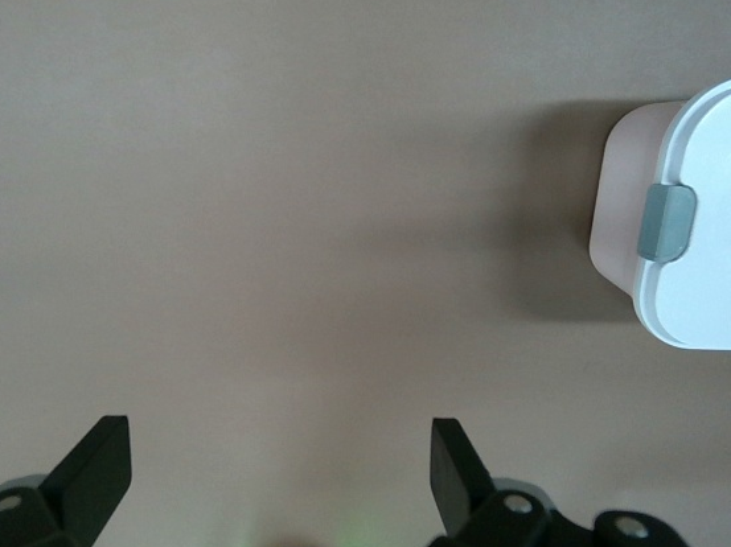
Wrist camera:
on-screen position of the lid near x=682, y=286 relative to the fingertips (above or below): above
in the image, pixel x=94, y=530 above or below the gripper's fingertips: below
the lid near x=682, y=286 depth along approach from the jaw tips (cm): 28.1
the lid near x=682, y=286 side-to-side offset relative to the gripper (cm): right by 33.3
